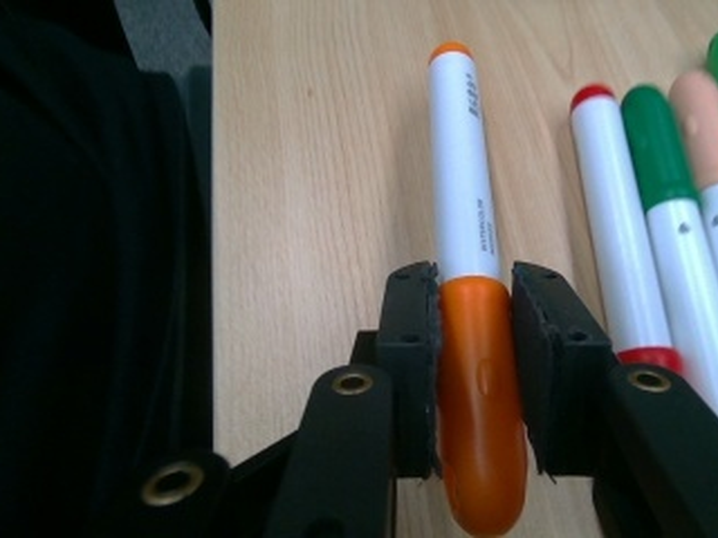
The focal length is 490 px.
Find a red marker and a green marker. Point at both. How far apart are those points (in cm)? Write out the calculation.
Red marker: at (618, 258), depth ≈ 13.1 cm
Green marker: at (685, 258), depth ≈ 12.9 cm
Offset across the image ≈ 1.7 cm
Depth offset = 13.1 - 12.9 = 0.2 cm
Total distance = √(offset across the image² + depth offset²) = √(1.7² + 0.2²) = 1.7 cm
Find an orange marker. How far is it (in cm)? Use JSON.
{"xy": [465, 211], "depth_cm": 11.2}
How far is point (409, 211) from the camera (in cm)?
14.9
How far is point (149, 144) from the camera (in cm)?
20.1
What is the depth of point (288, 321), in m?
0.133
